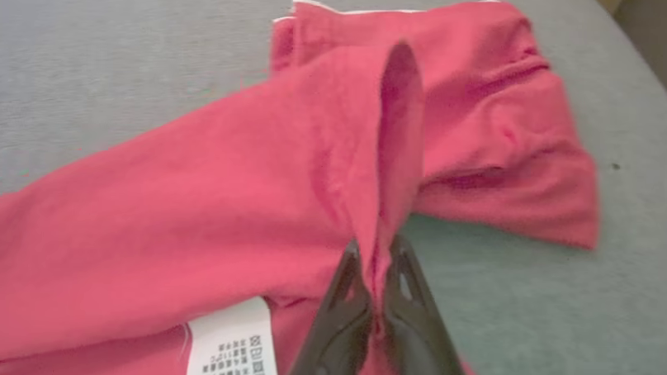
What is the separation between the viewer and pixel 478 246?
7.49 inches

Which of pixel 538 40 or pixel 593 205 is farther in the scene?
pixel 538 40

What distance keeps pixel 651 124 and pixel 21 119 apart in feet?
1.221

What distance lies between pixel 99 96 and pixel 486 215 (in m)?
0.225

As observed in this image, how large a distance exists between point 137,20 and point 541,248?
292 mm

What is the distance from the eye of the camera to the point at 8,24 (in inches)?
11.90

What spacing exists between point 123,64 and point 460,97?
0.203m

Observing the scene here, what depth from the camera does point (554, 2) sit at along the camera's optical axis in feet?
1.037

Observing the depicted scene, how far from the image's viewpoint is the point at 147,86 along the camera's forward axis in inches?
9.92

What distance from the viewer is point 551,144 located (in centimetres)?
17.7

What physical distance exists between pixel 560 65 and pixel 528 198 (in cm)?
14.4

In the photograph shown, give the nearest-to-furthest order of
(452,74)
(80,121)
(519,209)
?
(519,209), (452,74), (80,121)

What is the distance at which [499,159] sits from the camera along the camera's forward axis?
16.7 centimetres

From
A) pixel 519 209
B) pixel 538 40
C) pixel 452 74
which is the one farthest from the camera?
pixel 538 40

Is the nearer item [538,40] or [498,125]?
[498,125]

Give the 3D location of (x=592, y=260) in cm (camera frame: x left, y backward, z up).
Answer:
(-12.5, -18.3, -3.5)

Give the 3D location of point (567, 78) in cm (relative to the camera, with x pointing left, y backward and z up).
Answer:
(-15.4, -25.8, 7.2)

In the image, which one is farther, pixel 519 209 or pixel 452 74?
pixel 452 74

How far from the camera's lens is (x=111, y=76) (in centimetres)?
25.8

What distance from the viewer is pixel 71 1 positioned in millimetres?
316

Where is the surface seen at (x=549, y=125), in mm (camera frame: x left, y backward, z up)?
(-105, -191, 30)

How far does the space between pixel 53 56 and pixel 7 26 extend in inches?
2.44

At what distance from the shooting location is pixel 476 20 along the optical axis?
0.223 metres
